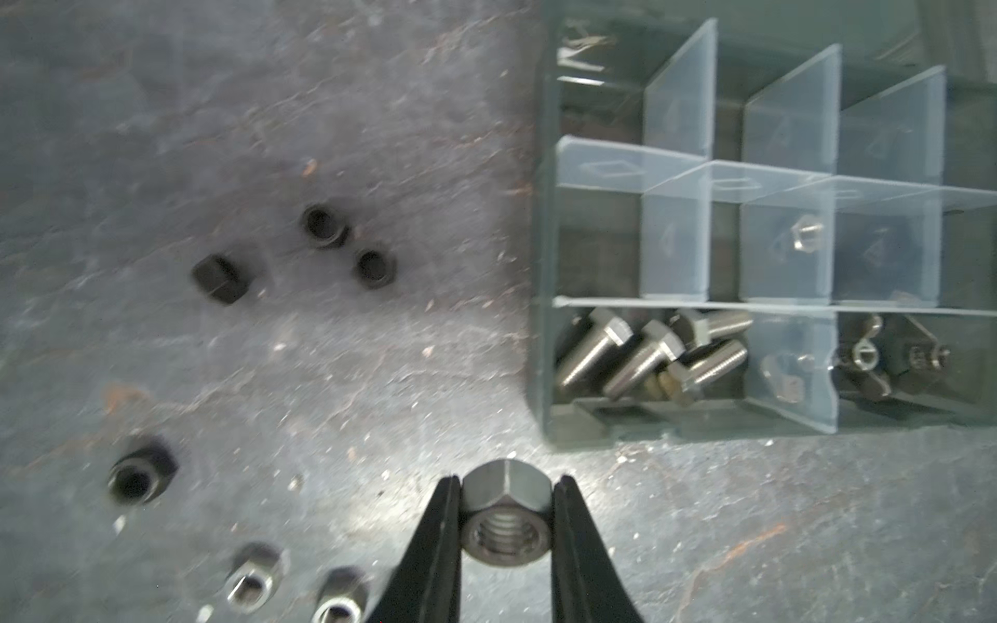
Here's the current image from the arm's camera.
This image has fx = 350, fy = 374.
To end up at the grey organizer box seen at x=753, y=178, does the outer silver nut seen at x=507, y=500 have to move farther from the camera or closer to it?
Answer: farther
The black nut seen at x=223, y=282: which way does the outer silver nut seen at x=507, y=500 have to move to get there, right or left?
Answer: left
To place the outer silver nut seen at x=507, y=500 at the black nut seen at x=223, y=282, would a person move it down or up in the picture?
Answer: up
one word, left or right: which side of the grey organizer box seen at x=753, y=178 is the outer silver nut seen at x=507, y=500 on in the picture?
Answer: left
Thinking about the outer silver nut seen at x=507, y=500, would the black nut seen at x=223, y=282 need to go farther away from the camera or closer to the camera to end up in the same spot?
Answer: closer
